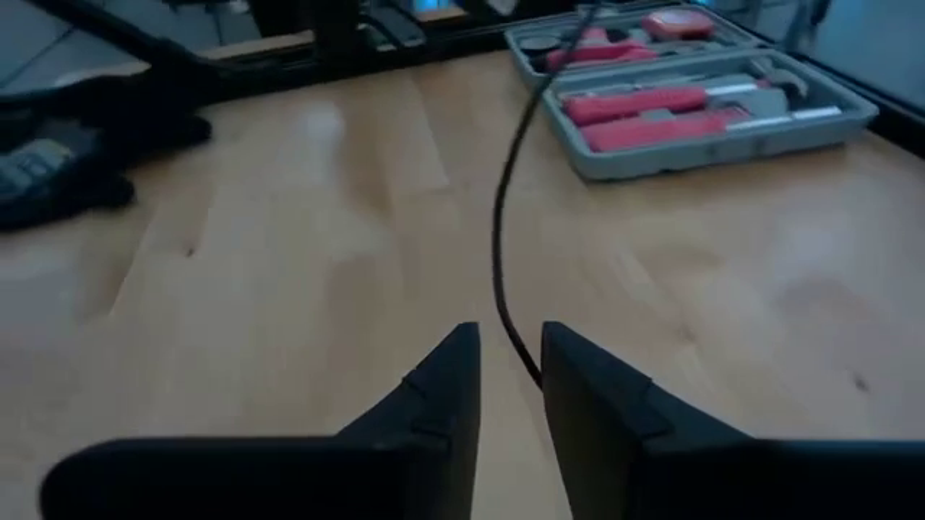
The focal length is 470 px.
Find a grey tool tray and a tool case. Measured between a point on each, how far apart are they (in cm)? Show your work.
Grey tool tray: pixel (759, 142), depth ≈ 30.9 cm
Tool case: pixel (733, 120), depth ≈ 31.9 cm
Difference in the image plane ≈ 2.1 cm
Depth difference = 31.9 − 30.9 = 1.0 cm
Straight-line distance = √(difference in the image plane² + depth difference²) = √(2.1² + 1.0²) = 2.3 cm
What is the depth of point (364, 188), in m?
0.342
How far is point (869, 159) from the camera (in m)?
0.311
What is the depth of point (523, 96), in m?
0.423
